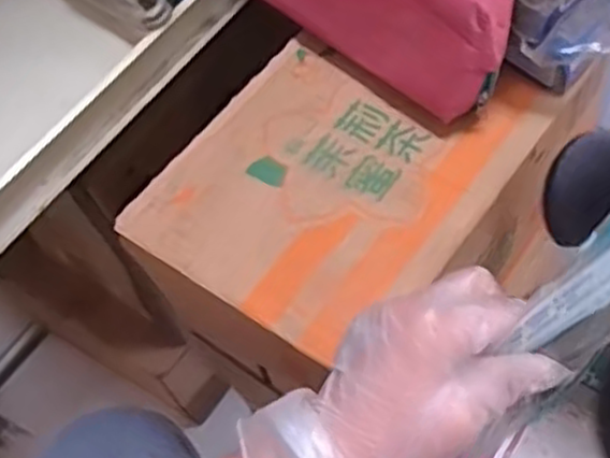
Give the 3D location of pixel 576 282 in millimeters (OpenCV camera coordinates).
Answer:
(118, 23, 334)

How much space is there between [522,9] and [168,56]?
0.258 m

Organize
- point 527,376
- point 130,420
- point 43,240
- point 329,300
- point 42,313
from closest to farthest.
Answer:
1. point 527,376
2. point 329,300
3. point 130,420
4. point 43,240
5. point 42,313

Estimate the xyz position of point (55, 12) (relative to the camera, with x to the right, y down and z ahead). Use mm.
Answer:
(-174, -153, 586)

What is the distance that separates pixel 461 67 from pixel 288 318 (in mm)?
178

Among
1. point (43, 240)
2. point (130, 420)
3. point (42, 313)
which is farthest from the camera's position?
point (42, 313)

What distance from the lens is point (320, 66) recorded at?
55.6 centimetres

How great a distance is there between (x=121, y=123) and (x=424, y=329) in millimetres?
311

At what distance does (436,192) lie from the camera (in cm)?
48.3

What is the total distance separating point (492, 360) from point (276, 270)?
166 millimetres

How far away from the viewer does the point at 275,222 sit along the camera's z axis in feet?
1.611

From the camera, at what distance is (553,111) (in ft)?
1.657

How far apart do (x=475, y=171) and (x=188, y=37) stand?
0.789ft

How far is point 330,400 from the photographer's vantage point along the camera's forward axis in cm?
35.0

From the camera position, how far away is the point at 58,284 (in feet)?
3.025

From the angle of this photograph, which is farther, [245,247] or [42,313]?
[42,313]

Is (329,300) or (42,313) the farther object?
(42,313)

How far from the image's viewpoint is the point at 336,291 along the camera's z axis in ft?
1.515

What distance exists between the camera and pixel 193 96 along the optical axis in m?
0.677

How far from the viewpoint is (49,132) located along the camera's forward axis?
1.713ft

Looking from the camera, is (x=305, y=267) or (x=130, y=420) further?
(x=130, y=420)

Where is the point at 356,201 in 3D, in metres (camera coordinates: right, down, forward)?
(0.032, -0.017, 0.490)

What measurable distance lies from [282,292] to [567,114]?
227 millimetres
